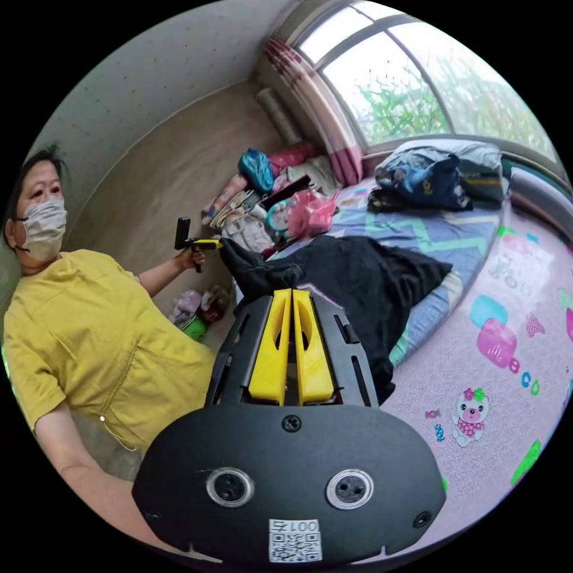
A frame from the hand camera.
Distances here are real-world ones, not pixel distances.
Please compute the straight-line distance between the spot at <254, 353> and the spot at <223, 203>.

about 189 centimeters

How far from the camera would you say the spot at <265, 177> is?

about 155 centimeters

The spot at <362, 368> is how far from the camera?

about 6 centimeters

